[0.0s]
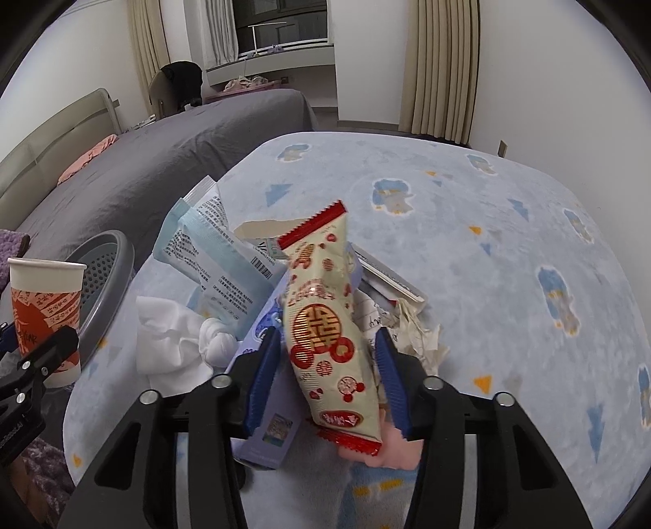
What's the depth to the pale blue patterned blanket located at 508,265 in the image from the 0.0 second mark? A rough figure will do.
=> 21 cm
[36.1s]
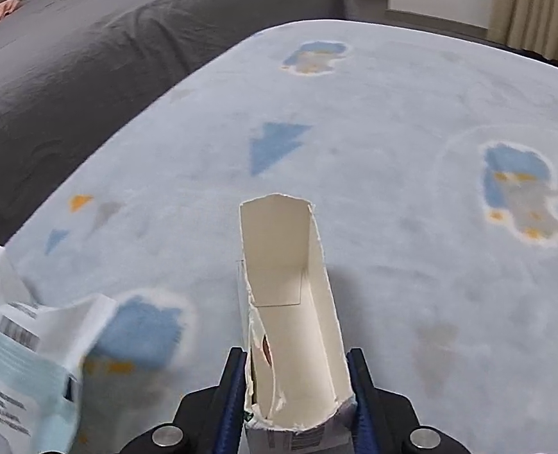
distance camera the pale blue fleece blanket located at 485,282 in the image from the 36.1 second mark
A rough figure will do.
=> 15 cm
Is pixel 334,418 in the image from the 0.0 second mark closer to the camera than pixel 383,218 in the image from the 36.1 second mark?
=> yes
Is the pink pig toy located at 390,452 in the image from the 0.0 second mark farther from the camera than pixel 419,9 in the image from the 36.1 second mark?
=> no
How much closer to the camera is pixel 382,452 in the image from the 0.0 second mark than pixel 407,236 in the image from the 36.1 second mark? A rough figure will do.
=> 8 cm
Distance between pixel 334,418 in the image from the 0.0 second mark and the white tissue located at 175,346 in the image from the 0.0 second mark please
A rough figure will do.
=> 13 cm
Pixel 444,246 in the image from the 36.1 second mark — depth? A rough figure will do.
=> 17 cm
